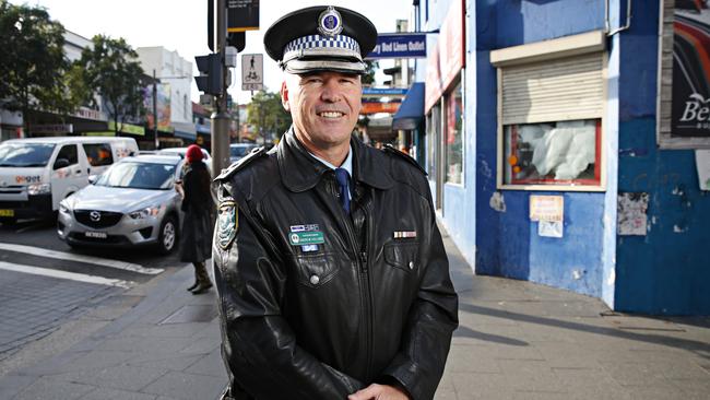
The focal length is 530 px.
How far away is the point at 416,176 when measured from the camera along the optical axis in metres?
2.00

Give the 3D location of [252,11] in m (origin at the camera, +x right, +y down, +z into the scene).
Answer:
(-1.43, -2.64, 7.39)

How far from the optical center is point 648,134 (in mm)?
5113

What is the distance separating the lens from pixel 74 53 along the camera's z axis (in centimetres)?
3462

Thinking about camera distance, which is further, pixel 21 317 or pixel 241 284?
pixel 21 317

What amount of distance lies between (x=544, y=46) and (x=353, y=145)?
185 inches

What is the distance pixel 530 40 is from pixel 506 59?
331mm

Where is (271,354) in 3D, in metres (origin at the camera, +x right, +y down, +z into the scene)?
(-0.25, 0.46, 1.55)

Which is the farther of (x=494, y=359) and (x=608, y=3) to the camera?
(x=608, y=3)

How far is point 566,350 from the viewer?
4316mm

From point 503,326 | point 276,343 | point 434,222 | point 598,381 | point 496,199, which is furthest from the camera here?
point 496,199

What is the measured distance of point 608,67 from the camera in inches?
213

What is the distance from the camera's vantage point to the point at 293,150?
1814 mm

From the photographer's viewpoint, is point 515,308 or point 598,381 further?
point 515,308

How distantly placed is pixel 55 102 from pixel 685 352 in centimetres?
2707

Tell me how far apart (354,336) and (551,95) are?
5.24 meters

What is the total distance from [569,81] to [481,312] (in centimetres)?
276

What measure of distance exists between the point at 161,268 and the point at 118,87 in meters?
27.8

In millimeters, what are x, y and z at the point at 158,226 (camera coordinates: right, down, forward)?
(-3285, 448, 8820)

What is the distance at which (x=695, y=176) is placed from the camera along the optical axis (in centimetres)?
510

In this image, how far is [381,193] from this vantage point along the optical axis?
1.84 metres

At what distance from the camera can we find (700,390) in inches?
141

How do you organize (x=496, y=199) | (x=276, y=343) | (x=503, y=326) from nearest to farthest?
(x=276, y=343)
(x=503, y=326)
(x=496, y=199)
